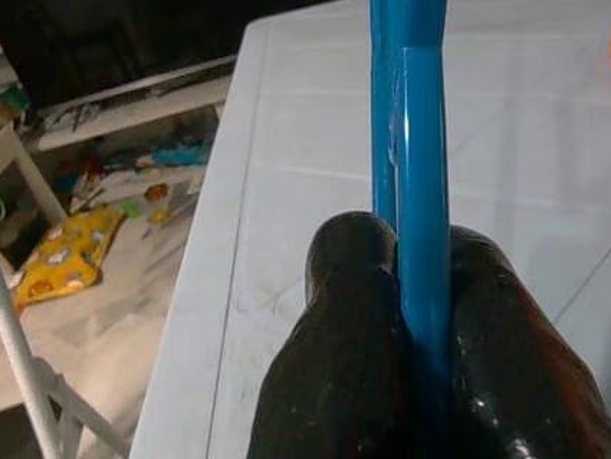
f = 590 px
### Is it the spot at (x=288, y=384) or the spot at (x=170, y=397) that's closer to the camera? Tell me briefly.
Going with the spot at (x=288, y=384).

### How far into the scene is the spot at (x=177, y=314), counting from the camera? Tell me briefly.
Maybe 265 millimeters.

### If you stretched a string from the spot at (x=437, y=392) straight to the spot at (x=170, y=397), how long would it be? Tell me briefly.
Somewhere around 176 millimeters.

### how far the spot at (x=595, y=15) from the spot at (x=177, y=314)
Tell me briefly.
Estimated: 395 millimeters.

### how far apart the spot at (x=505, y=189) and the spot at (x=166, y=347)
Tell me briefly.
About 168 millimeters apart.

